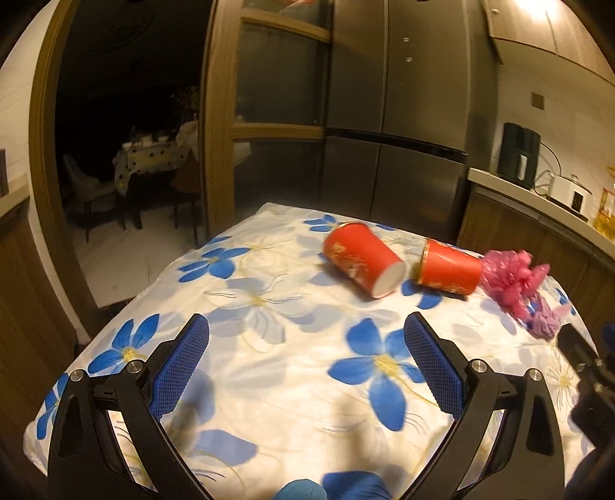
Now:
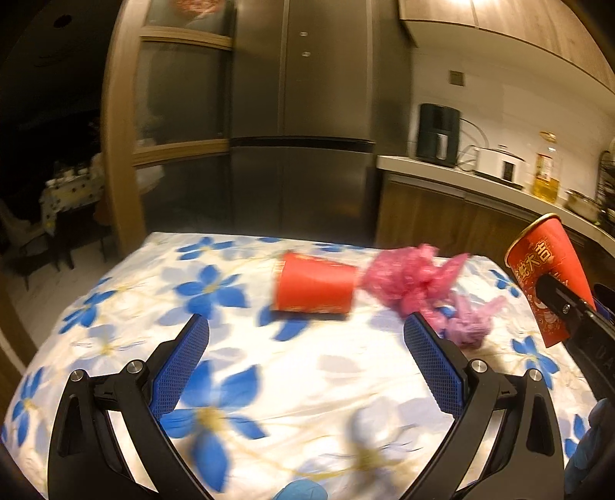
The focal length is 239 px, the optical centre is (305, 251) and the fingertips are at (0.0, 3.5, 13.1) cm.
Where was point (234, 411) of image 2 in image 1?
[402, 360]
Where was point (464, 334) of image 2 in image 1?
[545, 324]
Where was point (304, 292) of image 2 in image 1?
[443, 271]
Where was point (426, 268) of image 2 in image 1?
[524, 268]
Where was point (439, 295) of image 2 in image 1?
[529, 293]
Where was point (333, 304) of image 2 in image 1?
[462, 285]
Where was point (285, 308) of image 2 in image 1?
[427, 282]
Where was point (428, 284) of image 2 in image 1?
[525, 281]
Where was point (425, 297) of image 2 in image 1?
[521, 292]
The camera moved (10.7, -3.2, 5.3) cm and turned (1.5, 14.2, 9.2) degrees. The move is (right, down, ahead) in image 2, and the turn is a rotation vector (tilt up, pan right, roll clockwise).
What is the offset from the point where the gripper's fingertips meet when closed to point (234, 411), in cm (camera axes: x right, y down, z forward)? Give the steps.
Match in image 1: (402, 360)
Lens distortion: too large to triangulate
Estimated depth ≈ 14.6 cm
Right of the camera ≈ -5.5 cm
Down from the camera ≈ 12.2 cm
Offset = (right, down, depth) - fingertips = (-5.5, 12.2, 14.6) - (0.0, 3.5, 13.1) = (-5.5, 8.7, 1.5) cm
Would the fingertips close on that exact spot? no
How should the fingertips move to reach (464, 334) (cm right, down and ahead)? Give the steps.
Match in image 1: (545, 324)
Lens distortion: too large to triangulate
Estimated depth ≈ 19.4 cm
Right of the camera ≈ 16.2 cm
Down from the camera ≈ 8.4 cm
Offset = (right, down, depth) - fingertips = (16.2, 8.4, 19.4) - (0.0, 3.5, 13.1) = (16.2, 4.9, 6.3) cm
Would the fingertips close on that exact spot? no
